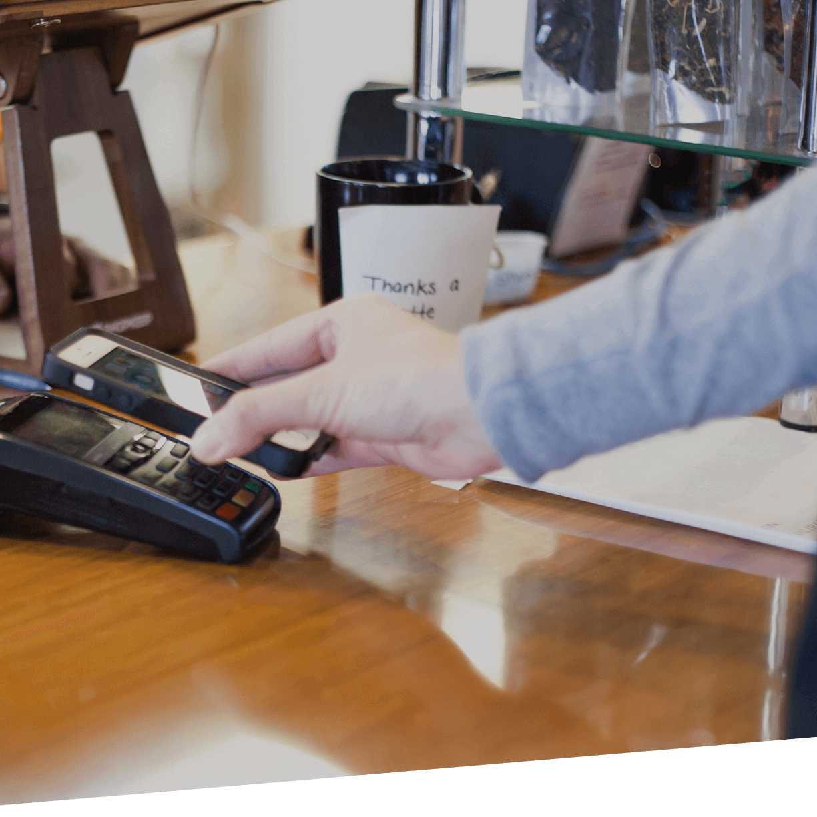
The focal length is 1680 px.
- What size is the smartphone along its longest edge?
A) 9 centimetres
B) 14 centimetres
C) 21 centimetres
- B)
- From this vantage point, how far off is the white paper on counter seen at 716,480?
A) 127 centimetres
B) 86 centimetres
- B)
